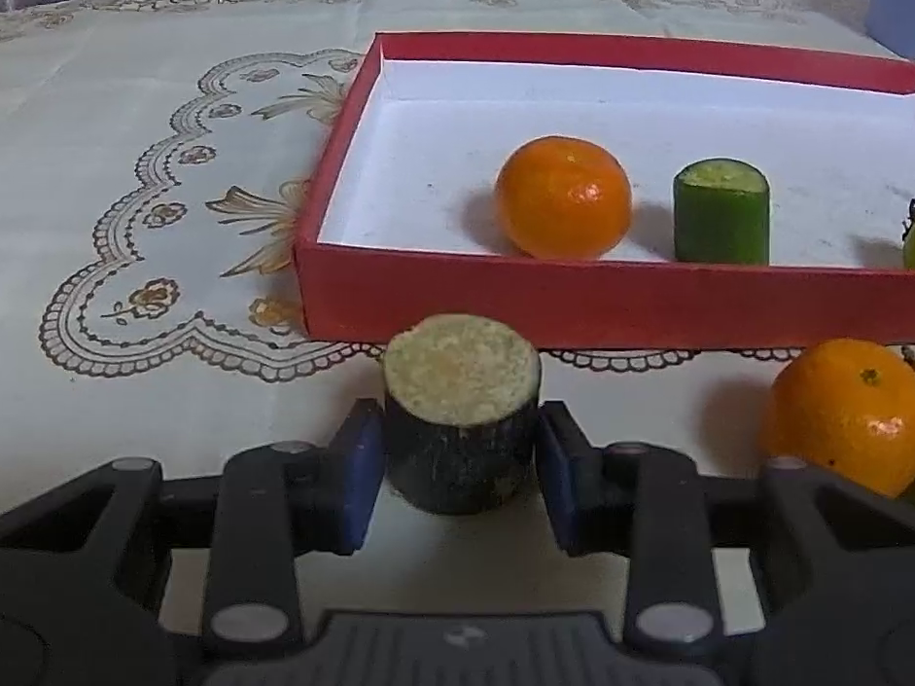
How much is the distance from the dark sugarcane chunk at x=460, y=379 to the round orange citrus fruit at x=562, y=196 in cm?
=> 9.7 centimeters
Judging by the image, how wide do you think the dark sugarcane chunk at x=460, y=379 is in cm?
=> 3.0 centimeters
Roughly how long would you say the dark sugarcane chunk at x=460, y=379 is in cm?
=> 4.4 centimeters
